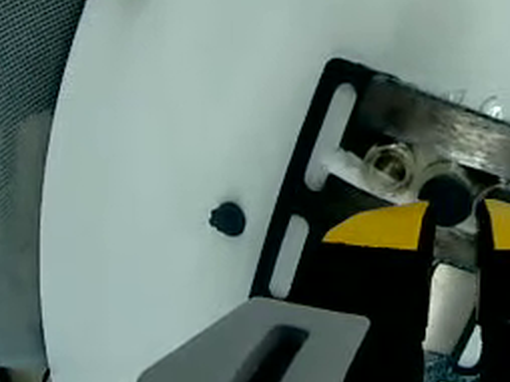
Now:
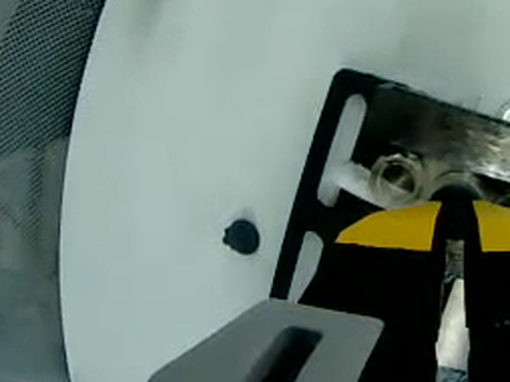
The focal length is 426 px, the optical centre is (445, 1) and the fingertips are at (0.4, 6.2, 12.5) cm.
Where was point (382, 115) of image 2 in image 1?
[374, 106]
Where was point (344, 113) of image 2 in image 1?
[333, 101]
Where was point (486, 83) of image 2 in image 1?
[472, 78]
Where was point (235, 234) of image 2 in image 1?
[222, 216]
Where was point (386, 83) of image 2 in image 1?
[378, 75]
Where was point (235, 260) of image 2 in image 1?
[220, 241]
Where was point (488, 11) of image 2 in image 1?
[479, 6]
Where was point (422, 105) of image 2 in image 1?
[414, 98]
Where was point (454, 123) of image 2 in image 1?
[443, 116]
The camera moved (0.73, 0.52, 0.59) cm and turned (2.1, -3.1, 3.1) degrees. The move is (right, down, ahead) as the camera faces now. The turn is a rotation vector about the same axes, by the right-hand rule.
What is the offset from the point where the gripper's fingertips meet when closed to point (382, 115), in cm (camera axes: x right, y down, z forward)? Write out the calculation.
Same point in image 1: (374, 106)
Lens distortion: small
With the camera's turn undone = (374, 106) rotated by (-2.1, 3.1, -3.1) degrees = (403, 125)
Parallax in x = 403 - 382 = 21 px
Pixels from centre = 403 - 445 = -42 px
Depth = (focal length * move right - pixels from centre * move ahead) / parallax = (426 * 0.73 - (-42) * 0.59) / 21 = (310.98 - (-24.78)) / 21 = 335.76 / 21 = 16.0 cm
Right of the camera = (x - centre x) * depth / focal length = (382 - 445) * 16.0 / 426 = -2.4 cm
Down from the camera = (y - centre y) * depth / focal length = (115 - 1) * 16.0 / 426 = 4.3 cm
From the fingertips = (right, down, depth) - fingertips = (-2.4, 4.3, 16.0) - (0.4, 6.2, 12.5) = (-2.8, -1.9, 3.5) cm
Would the fingertips close on that exact spot? no
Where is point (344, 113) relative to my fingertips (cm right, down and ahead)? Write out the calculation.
Same point in image 1: (333, 101)
Lens distortion: small
With the camera's turn undone = (333, 101) rotated by (-2.1, 3.1, -3.1) degrees = (362, 122)
Parallax in x = 362 - 344 = 18 px
Pixels from centre = 362 - 445 = -83 px
Depth = (focal length * move right - pixels from centre * move ahead) / parallax = (426 * 0.73 - (-83) * 0.59) / 18 = (310.98 - (-48.97)) / 18 = 359.95 / 18 = 20.0 cm
Right of the camera: about -5.0 cm
Down from the camera: about 5.5 cm
From the fingertips = (right, down, depth) - fingertips = (-5.0, 5.5, 20.0) - (0.4, 6.2, 12.5) = (-5.4, -0.7, 7.5) cm
Would the fingertips close on that exact spot? no
